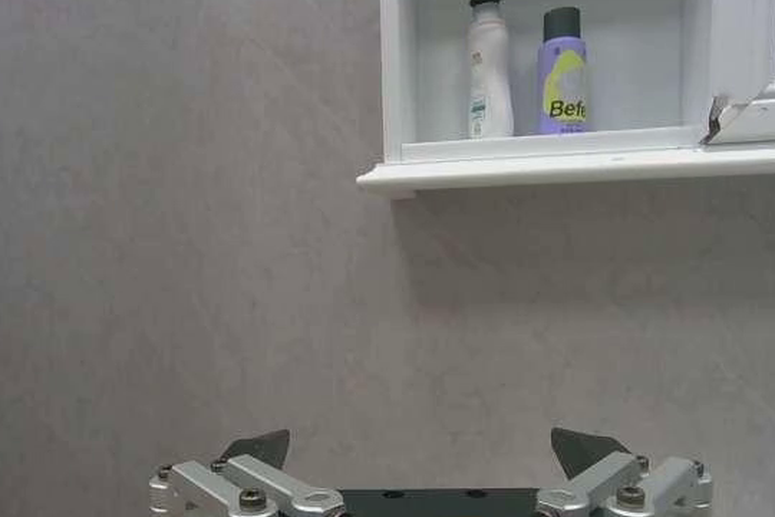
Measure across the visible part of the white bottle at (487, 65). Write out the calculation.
Actual span ≈ 3.5 cm
Opposite edges: (471, 65), (507, 65)
Apparent span = 507 − 471 = 36 px
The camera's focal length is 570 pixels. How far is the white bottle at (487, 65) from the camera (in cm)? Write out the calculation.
Depth = focal length × actual span / apparent span = 570 × 3.5 / 36 = 55.4 cm
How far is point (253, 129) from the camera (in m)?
0.66
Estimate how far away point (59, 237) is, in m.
0.74
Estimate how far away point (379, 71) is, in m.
0.62
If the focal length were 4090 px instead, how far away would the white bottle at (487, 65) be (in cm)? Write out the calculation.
Depth = focal length × actual span / apparent span = 4090 × 3.5 / 36 = 397.6 cm
